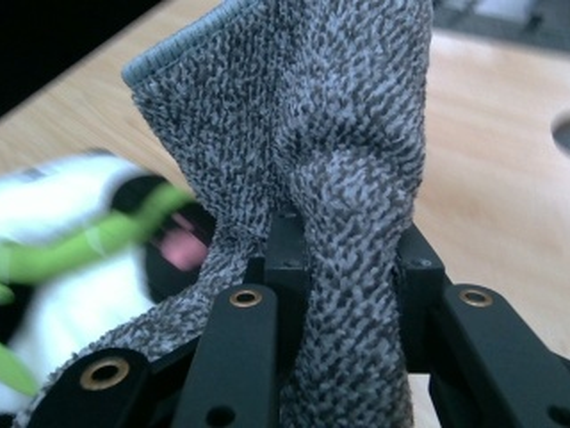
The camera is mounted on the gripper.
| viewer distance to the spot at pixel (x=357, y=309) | 7.4 cm |
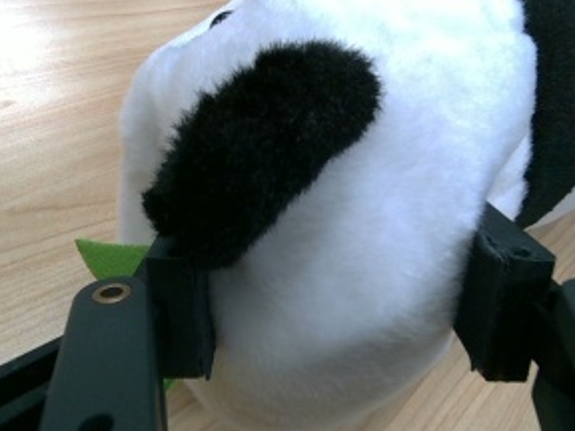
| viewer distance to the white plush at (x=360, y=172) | 7.7 cm |
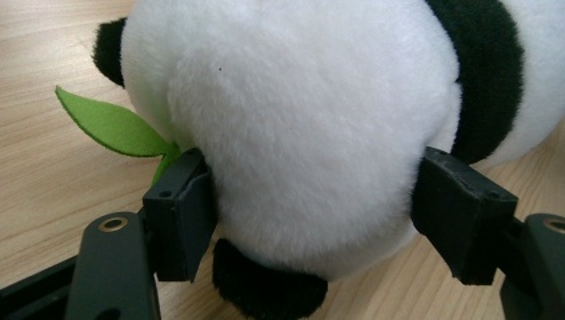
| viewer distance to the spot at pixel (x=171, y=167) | 8.1 cm |
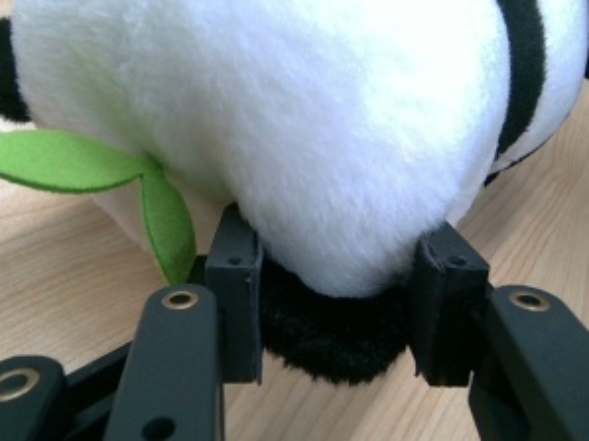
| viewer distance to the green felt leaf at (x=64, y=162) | 9.2 cm |
